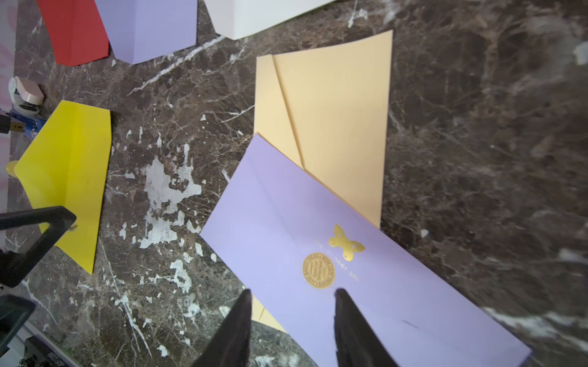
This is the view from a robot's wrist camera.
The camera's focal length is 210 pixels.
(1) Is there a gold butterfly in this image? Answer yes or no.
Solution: Yes
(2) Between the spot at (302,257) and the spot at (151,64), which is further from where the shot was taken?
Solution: spot at (151,64)
